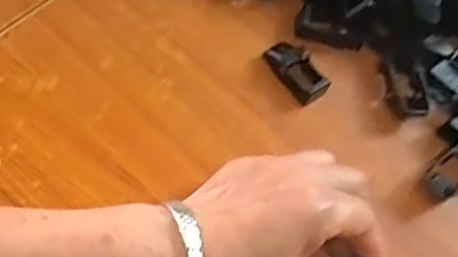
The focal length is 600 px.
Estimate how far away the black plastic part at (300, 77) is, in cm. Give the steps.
Edge pixels: (275, 44), (319, 97)
Actual size ≈ 4.9 cm
Apparent size = √((319 − 275)² + (97 − 44)²) = 69 px
Depth = focal length × actual size ÷ apparent size = 600 × 4.9 ÷ 69 = 42.6 cm
